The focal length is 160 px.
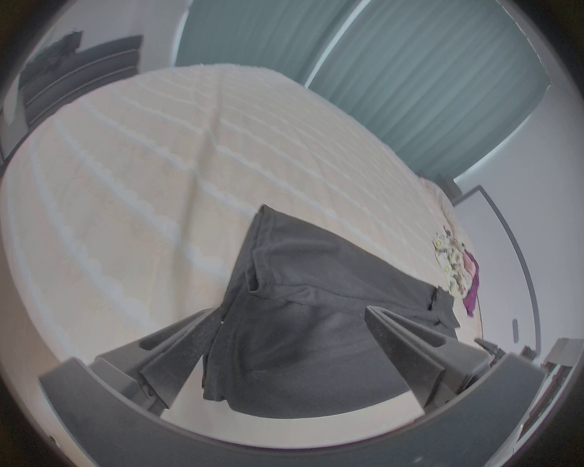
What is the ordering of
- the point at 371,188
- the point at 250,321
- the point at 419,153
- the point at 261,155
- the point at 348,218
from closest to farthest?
1. the point at 250,321
2. the point at 261,155
3. the point at 348,218
4. the point at 371,188
5. the point at 419,153

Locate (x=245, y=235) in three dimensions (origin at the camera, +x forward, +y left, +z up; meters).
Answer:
(0.168, 0.051, -0.002)

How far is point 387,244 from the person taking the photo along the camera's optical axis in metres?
0.300

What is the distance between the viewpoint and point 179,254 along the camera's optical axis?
12.5 cm

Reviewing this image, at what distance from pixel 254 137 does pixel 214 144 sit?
0.287ft

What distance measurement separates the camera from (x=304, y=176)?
0.891ft

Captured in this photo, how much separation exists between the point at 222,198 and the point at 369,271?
0.227 metres

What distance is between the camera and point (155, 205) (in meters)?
0.132

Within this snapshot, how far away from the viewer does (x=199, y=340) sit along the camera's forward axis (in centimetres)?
6.5

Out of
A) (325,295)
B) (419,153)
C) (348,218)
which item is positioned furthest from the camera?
(419,153)

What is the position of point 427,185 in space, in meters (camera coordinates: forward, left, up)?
(1.075, -1.184, 0.418)

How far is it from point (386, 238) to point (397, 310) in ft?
0.513

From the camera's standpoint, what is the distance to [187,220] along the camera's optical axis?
143 millimetres

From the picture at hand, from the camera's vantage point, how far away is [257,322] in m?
0.122

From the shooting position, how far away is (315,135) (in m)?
0.404

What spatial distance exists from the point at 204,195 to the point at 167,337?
154 mm

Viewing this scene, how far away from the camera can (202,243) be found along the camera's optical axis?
0.465 feet

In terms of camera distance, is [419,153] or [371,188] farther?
[419,153]

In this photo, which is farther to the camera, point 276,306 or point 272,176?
point 272,176

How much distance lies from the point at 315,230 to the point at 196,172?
168 mm

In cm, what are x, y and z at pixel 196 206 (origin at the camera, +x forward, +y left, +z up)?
(15.5, 10.4, 2.9)

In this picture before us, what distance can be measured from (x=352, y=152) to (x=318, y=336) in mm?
538
